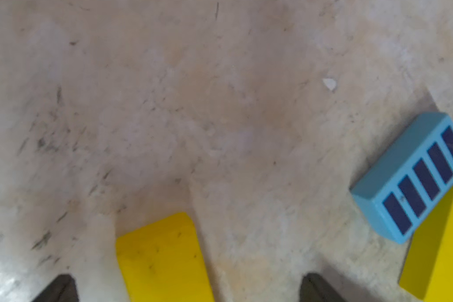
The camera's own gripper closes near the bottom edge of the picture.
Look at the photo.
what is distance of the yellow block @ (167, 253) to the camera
It's 11 cm away.
